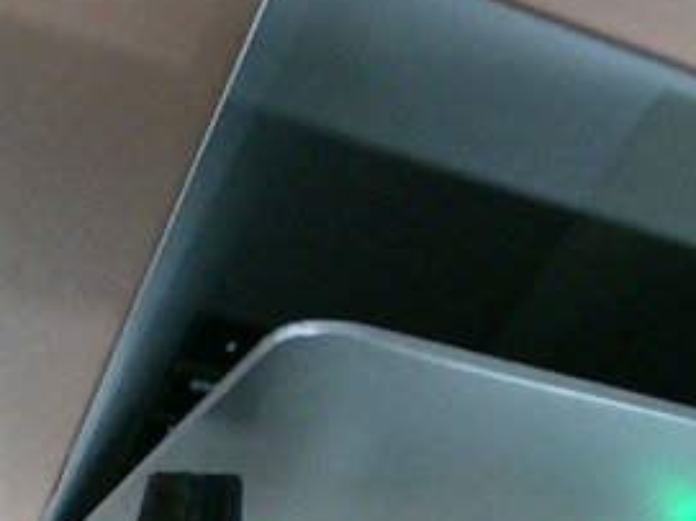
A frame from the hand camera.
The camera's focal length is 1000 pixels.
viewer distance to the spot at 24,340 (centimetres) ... 24
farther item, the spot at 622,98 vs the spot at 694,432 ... spot at 622,98
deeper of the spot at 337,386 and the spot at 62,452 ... spot at 62,452
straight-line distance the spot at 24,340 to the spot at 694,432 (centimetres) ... 15
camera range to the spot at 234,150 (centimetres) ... 21
